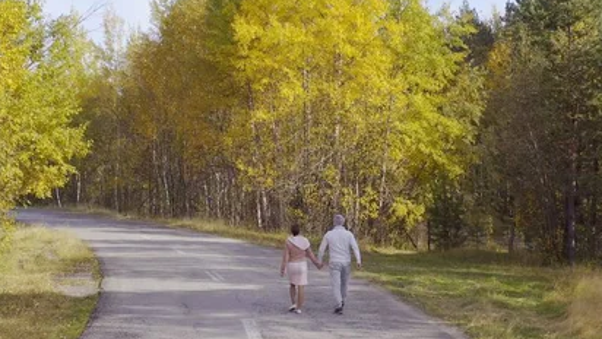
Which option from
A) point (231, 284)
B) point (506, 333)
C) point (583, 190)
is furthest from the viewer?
point (583, 190)

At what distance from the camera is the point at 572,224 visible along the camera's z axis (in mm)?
27004

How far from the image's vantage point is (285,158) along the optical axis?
30.0 meters

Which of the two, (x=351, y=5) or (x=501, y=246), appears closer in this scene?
(x=351, y=5)

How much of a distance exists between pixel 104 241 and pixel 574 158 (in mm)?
16727

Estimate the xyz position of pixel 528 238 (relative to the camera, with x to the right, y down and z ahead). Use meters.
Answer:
(8.61, 2.63, 29.23)

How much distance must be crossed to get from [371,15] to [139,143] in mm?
30227

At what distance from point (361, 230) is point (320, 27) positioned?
30.7 feet

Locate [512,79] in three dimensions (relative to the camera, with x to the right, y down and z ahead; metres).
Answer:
(7.64, -3.26, 28.04)

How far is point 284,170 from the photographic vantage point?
29.8 meters

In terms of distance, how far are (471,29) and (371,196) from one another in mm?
7382

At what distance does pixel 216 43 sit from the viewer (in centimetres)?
3267

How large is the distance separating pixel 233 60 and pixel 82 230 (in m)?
10.6

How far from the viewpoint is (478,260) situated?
28.2 meters

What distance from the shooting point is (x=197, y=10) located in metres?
38.6

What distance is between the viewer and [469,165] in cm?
3404

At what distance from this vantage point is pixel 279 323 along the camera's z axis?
502 inches

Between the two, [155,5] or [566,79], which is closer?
[566,79]

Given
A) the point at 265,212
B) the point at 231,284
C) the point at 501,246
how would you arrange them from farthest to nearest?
the point at 501,246, the point at 265,212, the point at 231,284

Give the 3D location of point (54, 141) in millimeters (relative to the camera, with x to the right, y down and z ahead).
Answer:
(-9075, -1048, 29653)

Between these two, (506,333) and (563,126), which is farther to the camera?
(563,126)

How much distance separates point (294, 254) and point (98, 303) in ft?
13.0

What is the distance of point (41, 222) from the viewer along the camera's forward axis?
40.3 metres
